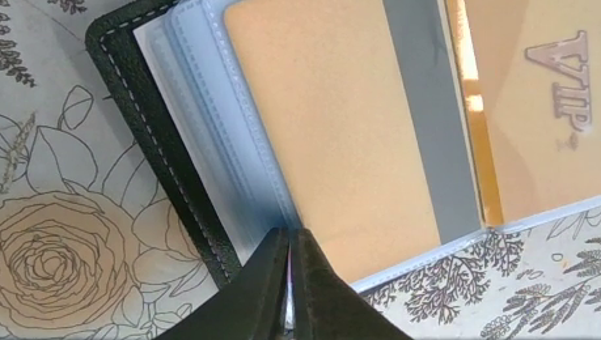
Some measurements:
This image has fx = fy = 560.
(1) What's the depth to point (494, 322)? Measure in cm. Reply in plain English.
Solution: Point (494, 322) sits about 20.0 centimetres away.
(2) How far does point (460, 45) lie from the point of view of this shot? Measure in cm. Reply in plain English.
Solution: Somewhere near 13.6 centimetres.
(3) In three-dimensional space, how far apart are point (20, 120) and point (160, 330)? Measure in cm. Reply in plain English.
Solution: Just about 6.7 centimetres.
